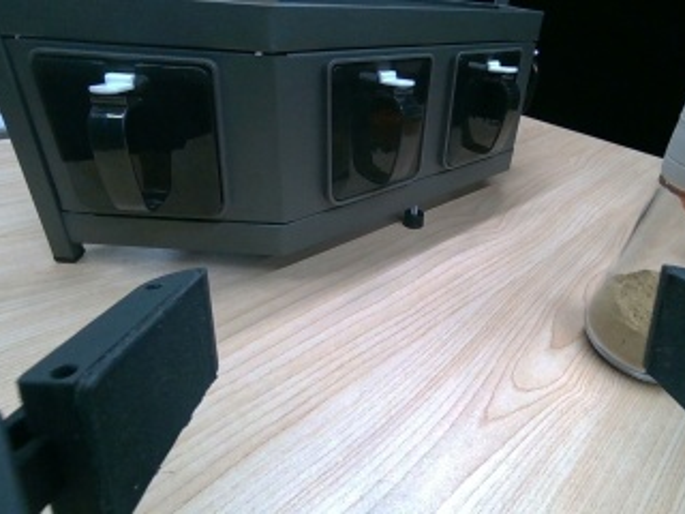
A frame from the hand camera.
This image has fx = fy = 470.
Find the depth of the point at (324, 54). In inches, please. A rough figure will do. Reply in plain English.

Relative to the camera, the point at (324, 54) sits at a depth of 9 inches.

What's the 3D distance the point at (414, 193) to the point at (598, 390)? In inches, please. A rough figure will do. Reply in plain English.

The point at (414, 193) and the point at (598, 390) sit about 7 inches from each other.

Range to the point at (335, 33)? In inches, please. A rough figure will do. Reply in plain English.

The point at (335, 33) lies at roughly 9 inches from the camera.

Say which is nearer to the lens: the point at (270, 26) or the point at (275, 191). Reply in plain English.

Of the point at (270, 26) and the point at (275, 191), the shallower in depth is the point at (270, 26).

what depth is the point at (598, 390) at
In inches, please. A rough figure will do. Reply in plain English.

Seen from the camera, the point at (598, 390) lies at a depth of 9 inches.

